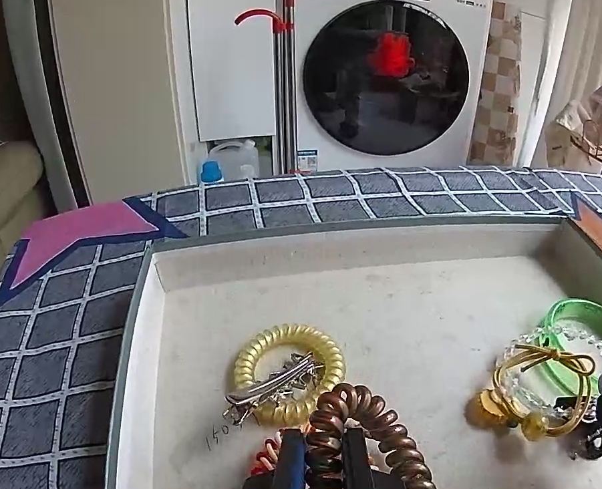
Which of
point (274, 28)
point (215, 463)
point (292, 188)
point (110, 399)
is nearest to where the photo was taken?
point (215, 463)

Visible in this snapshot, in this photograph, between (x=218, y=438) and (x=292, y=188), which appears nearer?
(x=218, y=438)

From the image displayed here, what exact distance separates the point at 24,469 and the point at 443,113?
1303 mm

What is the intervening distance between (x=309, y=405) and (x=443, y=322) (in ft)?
0.313

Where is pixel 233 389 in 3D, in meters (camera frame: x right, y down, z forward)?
(-0.033, 0.068, 0.185)

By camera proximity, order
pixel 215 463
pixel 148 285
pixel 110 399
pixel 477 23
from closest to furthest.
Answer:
1. pixel 215 463
2. pixel 110 399
3. pixel 148 285
4. pixel 477 23

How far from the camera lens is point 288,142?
3.618 ft

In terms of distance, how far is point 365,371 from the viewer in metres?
0.191

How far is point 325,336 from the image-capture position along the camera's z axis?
20.0 cm

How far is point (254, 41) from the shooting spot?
106.5cm

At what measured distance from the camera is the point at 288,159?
3.756 feet

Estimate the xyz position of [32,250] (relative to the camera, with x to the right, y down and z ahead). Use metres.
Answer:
(-0.231, -0.008, 0.304)

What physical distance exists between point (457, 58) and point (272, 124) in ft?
1.933

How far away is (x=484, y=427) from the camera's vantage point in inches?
6.32

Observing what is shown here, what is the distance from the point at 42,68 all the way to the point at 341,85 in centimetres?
77.7

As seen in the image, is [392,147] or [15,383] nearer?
[15,383]

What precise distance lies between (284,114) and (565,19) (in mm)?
1120

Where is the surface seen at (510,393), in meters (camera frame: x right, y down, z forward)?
(0.099, 0.066, 0.167)

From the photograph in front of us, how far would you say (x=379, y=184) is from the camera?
1.169ft

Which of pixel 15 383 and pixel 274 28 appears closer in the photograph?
pixel 15 383

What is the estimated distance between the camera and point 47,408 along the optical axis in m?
0.179

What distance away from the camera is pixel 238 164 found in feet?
4.056

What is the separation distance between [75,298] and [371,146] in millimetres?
1102
